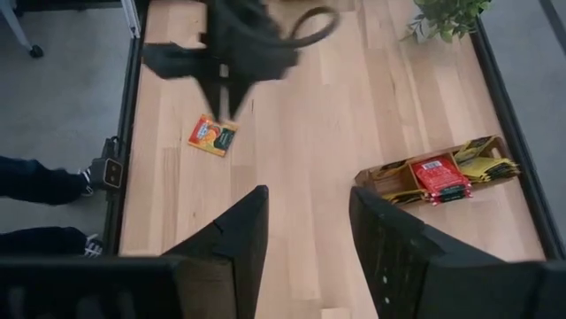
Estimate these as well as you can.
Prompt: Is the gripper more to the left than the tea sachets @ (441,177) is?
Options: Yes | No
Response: Yes

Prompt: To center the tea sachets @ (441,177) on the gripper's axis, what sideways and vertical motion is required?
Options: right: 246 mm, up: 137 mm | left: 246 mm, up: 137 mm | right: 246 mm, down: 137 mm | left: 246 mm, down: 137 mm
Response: right: 246 mm, down: 137 mm

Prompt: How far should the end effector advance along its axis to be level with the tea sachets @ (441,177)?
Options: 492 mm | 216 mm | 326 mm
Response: 326 mm

